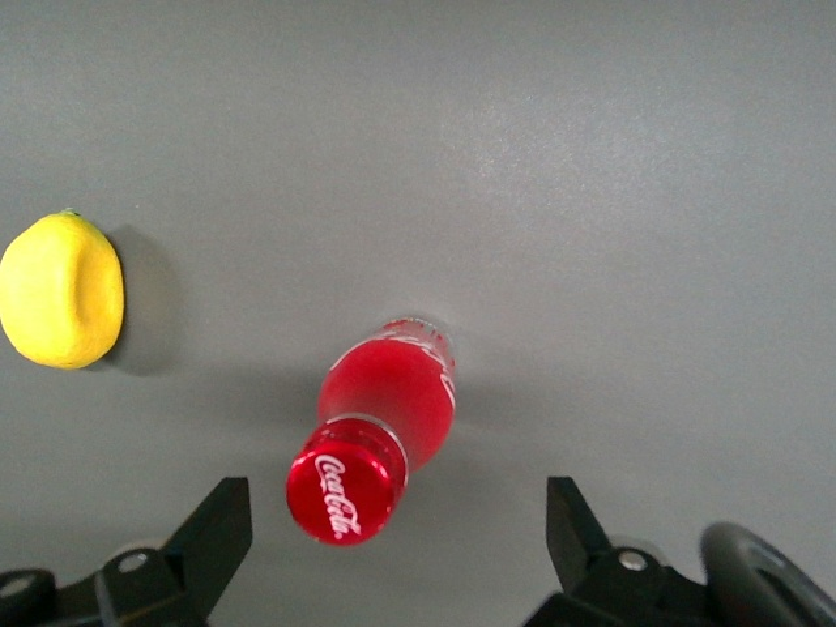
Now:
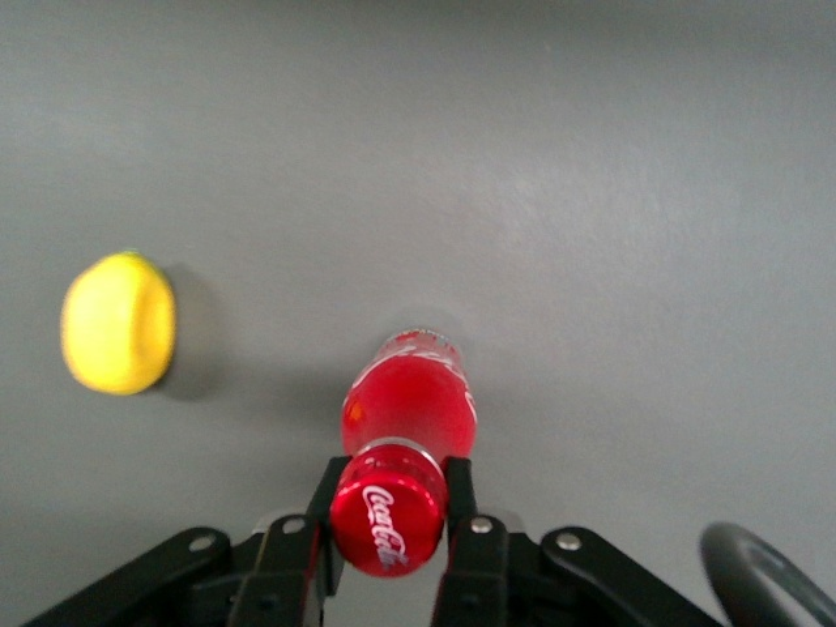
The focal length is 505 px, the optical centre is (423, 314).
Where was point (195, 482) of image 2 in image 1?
[156, 468]
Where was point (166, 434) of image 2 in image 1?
[122, 416]
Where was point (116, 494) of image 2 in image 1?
[71, 485]
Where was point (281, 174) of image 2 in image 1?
[236, 120]
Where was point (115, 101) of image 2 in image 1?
[48, 46]
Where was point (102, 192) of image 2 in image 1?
[39, 150]
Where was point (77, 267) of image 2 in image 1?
[16, 234]
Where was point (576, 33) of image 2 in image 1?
out of view
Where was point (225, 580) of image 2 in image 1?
on the gripper
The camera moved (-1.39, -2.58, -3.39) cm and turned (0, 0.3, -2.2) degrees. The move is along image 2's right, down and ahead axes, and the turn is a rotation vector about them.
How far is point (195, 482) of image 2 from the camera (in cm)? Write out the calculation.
In image 1: (156, 468)
Lens distortion: small
Corrected for the turn = (156, 468) rotated by (0, -0.3, 2.2) degrees = (147, 458)
Parallax in x = 147 − 195 = -48 px
Pixels from centre = 147 − 423 = -276 px
Depth = (focal length × move right − pixels from centre × move ahead) / parallax = (505 × (-1.39) − (-276) × (-3.39)) / (-48) = (-701.95 − 935.64) / (-48) = -1637.59 / (-48) = 34.1 cm
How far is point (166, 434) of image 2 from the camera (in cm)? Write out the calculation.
In image 1: (122, 416)
Lens distortion: small
Corrected for the turn = (122, 416) rotated by (0, -0.3, 2.2) degrees = (115, 405)
Parallax in x = 115 − 166 = -51 px
Pixels from centre = 115 − 423 = -308 px
Depth = (focal length × move right − pixels from centre × move ahead) / parallax = (505 × (-1.39) − (-308) × (-3.39)) / (-51) = (-701.95 − 1044.12) / (-51) = -1746.07 / (-51) = 34.2 cm
